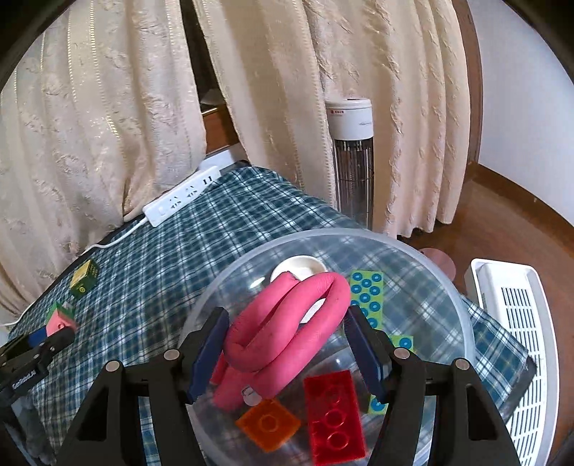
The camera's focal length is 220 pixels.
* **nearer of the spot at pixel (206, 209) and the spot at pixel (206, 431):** spot at pixel (206, 431)
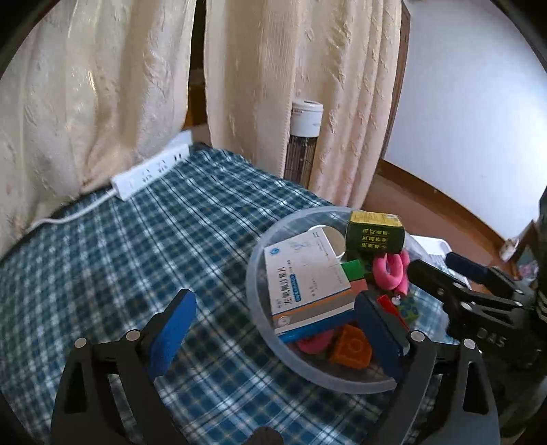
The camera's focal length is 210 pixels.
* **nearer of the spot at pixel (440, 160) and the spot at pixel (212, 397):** spot at pixel (212, 397)
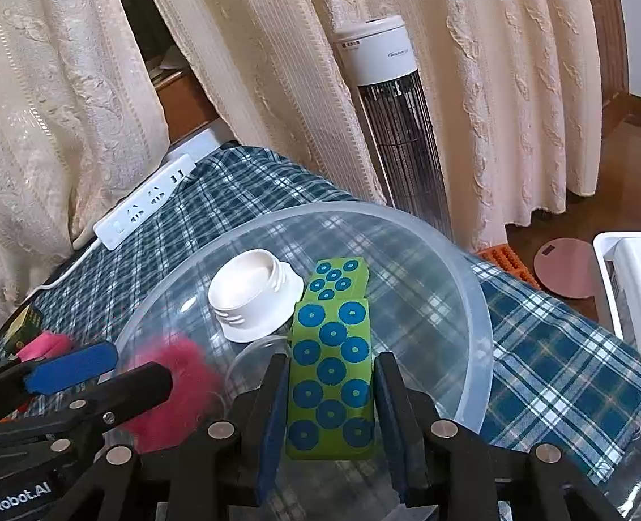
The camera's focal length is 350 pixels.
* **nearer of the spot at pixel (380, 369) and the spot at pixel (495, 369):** spot at pixel (380, 369)
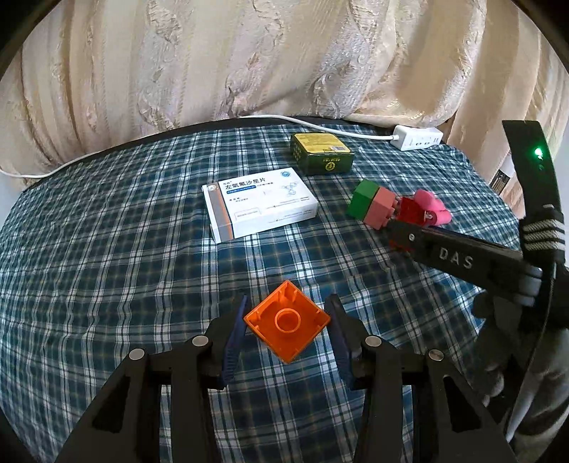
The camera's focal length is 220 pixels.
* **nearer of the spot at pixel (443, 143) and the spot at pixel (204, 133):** spot at pixel (204, 133)
